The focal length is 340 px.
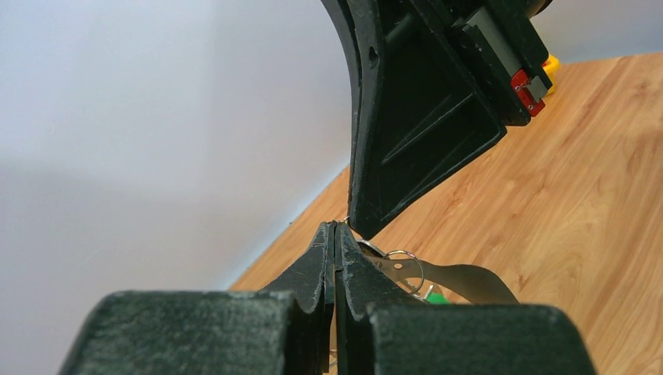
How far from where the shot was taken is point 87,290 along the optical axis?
1.995 ft

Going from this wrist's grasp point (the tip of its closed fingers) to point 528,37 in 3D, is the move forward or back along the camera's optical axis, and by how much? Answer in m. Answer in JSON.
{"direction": "back", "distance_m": 0.023}

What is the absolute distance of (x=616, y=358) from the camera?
30.8cm

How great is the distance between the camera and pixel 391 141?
5.88 inches

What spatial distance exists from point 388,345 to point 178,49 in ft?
2.383

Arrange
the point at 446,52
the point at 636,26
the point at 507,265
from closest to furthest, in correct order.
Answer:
the point at 446,52, the point at 507,265, the point at 636,26

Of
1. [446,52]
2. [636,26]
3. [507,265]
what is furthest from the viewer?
[636,26]

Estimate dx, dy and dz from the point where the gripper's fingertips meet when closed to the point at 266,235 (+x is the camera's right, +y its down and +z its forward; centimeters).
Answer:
(-16.5, 8.7, 64.1)

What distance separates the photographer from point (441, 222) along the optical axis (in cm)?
54.7

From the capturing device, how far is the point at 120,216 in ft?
2.030

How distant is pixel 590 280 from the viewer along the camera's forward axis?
368 mm

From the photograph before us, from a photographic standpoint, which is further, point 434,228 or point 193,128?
point 193,128

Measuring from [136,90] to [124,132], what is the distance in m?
0.079

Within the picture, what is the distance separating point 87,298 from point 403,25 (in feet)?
2.391

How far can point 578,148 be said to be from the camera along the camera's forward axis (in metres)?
0.509

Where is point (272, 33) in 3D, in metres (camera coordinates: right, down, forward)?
(-0.140, -0.339, 0.725)

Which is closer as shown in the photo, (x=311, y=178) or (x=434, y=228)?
(x=434, y=228)

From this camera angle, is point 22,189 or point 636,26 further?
point 636,26

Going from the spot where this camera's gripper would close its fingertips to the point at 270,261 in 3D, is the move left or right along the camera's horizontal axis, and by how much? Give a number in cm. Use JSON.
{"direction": "left", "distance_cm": 14.3}

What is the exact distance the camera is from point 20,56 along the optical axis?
1.683 feet

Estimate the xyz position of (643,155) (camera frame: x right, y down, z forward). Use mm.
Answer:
(406, -46, 444)

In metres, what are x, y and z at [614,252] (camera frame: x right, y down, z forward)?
(0.311, 0.070, 0.375)

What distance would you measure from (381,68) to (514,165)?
502mm

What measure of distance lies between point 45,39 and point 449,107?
0.665 metres

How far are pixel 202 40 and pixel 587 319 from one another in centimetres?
73.7

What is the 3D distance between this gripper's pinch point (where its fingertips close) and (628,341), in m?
0.342

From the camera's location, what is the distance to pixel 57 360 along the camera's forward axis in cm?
59.9
